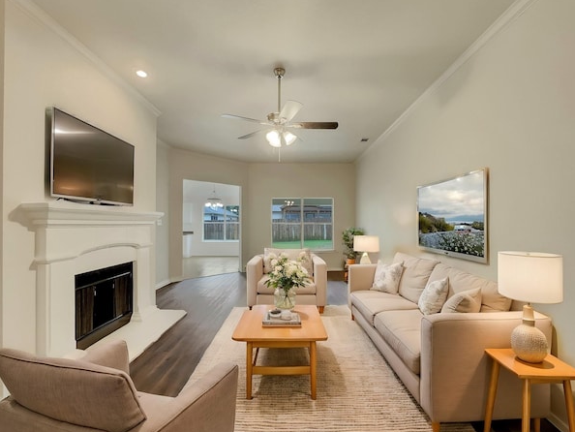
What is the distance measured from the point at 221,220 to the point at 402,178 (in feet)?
27.8

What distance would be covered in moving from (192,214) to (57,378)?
10889 mm

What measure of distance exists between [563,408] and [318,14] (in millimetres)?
3206

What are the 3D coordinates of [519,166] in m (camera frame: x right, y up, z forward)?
(1.78, 0.38, 2.20)

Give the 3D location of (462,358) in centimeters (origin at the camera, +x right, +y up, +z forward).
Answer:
(110, -89, 182)

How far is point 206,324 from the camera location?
12.6 feet

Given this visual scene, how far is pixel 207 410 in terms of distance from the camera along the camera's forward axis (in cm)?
125

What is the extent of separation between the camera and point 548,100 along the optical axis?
1.93 m

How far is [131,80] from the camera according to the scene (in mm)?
3404

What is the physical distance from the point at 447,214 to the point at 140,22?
3.44 metres

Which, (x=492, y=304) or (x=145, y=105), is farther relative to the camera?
(x=145, y=105)

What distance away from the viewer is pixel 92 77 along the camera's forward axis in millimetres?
2969

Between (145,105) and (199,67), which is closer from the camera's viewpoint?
(199,67)

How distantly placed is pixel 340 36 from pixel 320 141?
10.7 feet

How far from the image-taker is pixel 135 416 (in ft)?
3.39

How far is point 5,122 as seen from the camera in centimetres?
213

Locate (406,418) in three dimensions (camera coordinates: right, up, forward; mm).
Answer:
(823, -1402, 2032)

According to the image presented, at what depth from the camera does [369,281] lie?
400 centimetres

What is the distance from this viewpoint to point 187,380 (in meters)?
2.52

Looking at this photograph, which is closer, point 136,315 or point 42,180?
point 42,180

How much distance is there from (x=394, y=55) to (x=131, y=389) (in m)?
3.20

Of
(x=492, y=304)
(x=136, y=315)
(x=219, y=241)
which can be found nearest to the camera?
(x=492, y=304)

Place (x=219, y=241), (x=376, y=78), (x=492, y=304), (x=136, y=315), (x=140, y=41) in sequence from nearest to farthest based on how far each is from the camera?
(x=492, y=304), (x=140, y=41), (x=376, y=78), (x=136, y=315), (x=219, y=241)
